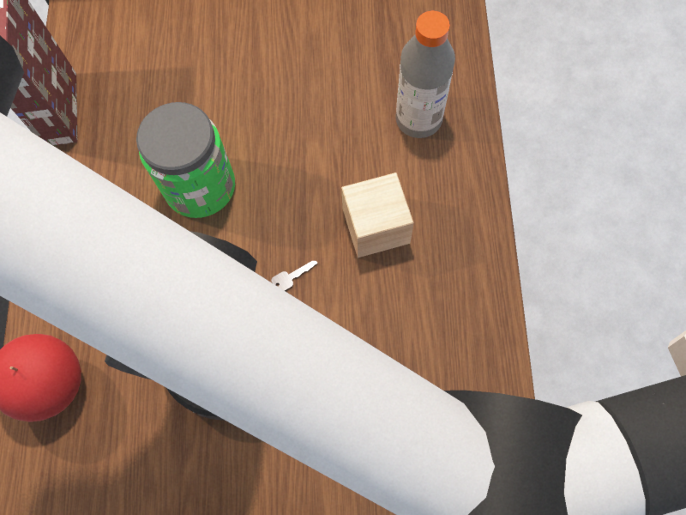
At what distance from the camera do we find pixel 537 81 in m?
1.717

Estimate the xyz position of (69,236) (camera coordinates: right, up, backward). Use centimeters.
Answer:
(-11.5, 0.9, -29.3)

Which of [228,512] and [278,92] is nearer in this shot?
[228,512]

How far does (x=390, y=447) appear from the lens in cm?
33.8

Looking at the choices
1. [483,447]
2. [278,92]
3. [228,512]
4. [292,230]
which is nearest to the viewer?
[483,447]

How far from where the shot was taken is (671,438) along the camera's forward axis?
0.368 metres

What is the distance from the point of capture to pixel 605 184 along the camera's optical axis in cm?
161.9

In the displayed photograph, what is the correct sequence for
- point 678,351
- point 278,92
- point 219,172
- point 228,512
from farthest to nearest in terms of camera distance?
point 278,92, point 219,172, point 228,512, point 678,351

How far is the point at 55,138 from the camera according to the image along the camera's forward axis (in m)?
0.770

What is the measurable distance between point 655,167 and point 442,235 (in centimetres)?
110.7

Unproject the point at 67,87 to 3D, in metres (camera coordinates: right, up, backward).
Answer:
(-0.306, 0.188, -0.775)

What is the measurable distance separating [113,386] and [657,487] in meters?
0.508

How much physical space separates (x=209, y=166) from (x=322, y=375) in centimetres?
38.3

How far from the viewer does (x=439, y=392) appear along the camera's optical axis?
1.209 feet

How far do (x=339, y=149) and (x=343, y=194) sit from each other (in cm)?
9.6

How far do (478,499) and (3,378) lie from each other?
0.458 meters

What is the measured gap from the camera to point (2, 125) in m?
0.299

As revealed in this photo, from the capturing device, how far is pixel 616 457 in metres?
0.366

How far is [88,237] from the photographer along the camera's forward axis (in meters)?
0.296

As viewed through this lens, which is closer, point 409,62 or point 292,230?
point 409,62

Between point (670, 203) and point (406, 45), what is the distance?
3.795 ft

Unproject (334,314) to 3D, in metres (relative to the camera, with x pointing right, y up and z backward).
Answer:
(-0.008, -0.058, -0.709)

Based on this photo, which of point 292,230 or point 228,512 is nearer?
point 228,512
